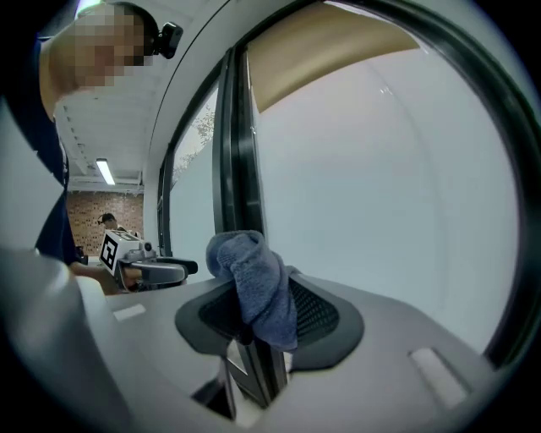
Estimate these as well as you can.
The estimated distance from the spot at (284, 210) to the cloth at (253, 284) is 27.3 cm.
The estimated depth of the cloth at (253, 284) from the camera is 7.2 cm.
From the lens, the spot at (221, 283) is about 7.7 cm away.
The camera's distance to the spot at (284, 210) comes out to 33.6 cm.
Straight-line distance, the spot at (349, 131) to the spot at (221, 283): 34.6 cm.
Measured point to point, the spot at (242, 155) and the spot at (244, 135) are 7.8 cm apart.
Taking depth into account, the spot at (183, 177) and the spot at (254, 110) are 96.7 cm apart.
